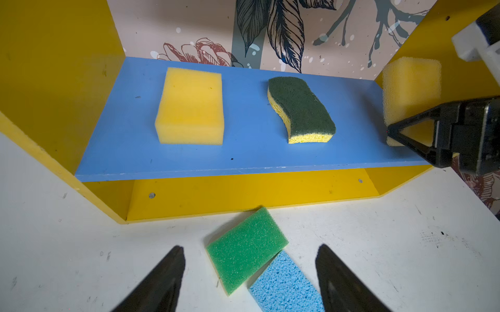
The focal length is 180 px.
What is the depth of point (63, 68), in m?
0.153
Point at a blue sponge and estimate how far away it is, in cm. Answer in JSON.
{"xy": [282, 290], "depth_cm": 25.2}
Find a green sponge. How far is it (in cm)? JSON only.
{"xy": [242, 250], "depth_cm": 26.6}
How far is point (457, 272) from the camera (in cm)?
33.0
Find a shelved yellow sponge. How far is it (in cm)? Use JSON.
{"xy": [190, 117], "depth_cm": 19.1}
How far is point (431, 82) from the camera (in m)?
0.242
